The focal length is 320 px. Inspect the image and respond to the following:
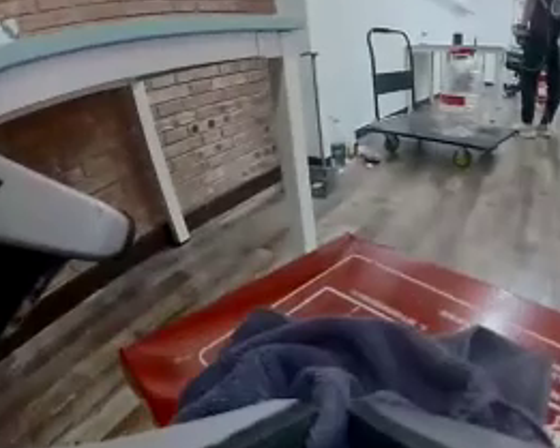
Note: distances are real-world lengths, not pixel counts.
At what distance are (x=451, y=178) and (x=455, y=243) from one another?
0.689 metres

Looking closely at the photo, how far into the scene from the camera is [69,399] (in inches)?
30.46

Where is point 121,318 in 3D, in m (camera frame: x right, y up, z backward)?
(-0.552, -0.315, -1.058)

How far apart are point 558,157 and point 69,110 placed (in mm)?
2770

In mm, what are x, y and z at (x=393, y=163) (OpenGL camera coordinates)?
(710, 389, -1948)

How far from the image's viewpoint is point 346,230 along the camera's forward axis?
4.321 ft

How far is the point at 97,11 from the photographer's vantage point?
1016mm

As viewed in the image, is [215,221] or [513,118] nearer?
[215,221]

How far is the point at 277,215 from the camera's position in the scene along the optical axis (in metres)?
1.552

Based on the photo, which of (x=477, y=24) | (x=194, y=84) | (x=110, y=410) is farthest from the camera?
(x=477, y=24)

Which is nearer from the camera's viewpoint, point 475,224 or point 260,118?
point 475,224

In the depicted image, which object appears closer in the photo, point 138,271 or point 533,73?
point 138,271

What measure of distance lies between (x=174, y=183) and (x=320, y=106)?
2.904 ft

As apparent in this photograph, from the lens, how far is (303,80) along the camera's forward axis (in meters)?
1.732

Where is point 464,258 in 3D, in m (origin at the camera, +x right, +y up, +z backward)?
(0.644, -0.117, -1.013)

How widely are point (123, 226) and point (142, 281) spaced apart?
1.208 metres

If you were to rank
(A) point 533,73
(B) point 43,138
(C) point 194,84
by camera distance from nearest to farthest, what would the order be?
(B) point 43,138
(C) point 194,84
(A) point 533,73

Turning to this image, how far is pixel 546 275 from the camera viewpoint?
84.8 cm

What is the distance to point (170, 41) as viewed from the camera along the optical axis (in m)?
0.469

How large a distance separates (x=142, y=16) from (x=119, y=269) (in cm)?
100.3

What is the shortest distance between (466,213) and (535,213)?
13.29 inches

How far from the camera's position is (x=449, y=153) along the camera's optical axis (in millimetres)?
2024

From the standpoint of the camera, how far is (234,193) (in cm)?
171.7
